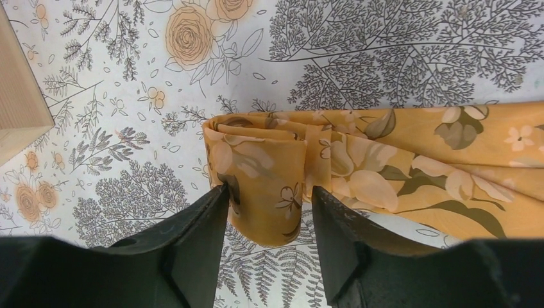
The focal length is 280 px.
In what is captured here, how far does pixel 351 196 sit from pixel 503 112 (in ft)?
0.270

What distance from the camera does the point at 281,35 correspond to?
0.534 feet

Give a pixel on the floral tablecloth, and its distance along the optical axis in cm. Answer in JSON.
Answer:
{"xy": [385, 51], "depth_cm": 14.4}

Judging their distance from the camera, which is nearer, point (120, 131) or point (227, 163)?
point (227, 163)

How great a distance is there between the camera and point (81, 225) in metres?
0.275

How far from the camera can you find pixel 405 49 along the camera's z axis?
140 mm

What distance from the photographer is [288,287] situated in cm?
19.6

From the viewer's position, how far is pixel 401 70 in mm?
143

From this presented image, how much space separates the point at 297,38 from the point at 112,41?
0.494 ft

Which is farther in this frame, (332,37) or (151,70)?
(151,70)

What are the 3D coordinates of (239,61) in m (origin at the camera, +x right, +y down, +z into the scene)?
(-0.022, -0.061, 0.176)

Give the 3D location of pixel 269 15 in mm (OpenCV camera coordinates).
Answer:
(-2, -84, 163)

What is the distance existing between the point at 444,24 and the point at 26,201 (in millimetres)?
414

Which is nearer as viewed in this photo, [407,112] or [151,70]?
[407,112]

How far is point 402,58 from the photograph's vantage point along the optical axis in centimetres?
14.1

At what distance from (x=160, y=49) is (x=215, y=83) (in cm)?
5.2

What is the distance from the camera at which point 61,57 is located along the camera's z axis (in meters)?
0.238

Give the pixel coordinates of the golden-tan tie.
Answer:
(398,160)

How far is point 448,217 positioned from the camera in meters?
0.142
